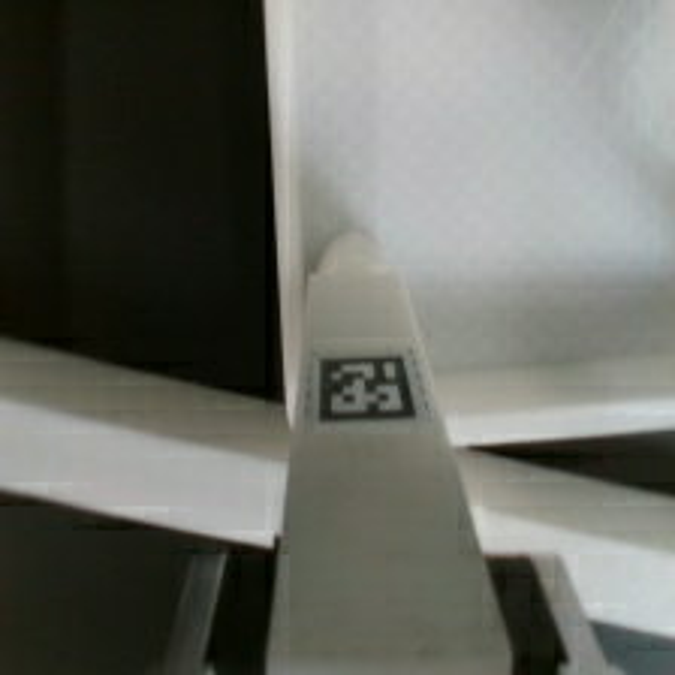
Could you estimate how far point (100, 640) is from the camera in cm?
22.0

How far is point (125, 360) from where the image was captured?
7.71 inches

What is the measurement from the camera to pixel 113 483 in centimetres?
17.5

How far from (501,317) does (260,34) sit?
0.365 feet

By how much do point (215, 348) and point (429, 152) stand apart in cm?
9.6

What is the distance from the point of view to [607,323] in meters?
0.191

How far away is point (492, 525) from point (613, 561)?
4.6 centimetres

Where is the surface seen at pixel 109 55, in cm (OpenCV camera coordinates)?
(-8.6, -5.7, 17.6)

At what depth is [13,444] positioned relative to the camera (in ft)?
0.567

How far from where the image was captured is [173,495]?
6.93 inches

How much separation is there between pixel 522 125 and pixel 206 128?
0.389 ft

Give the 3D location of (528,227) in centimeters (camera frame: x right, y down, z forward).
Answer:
(7.2, -2.3, 18.5)

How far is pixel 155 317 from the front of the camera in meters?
0.193

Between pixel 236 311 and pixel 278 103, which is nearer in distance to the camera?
pixel 278 103

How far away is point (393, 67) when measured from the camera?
0.175m

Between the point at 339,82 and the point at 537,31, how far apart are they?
2.84 inches

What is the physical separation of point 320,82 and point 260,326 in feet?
0.194

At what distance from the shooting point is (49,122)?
0.592 feet

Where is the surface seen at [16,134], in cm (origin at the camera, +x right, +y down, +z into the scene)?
(-12.4, -4.2, 18.1)
